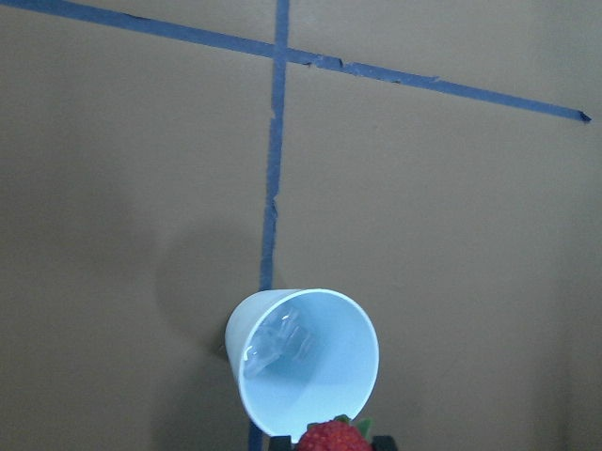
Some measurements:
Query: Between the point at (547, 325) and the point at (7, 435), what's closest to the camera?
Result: The point at (7, 435).
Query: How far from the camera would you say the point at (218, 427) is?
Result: About 11.3 inches.
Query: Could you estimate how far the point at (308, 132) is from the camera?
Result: About 12.4 inches.
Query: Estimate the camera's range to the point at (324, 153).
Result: About 12.5 inches.
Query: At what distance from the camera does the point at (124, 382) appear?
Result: About 10.5 inches.
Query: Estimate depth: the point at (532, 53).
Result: About 15.6 inches.
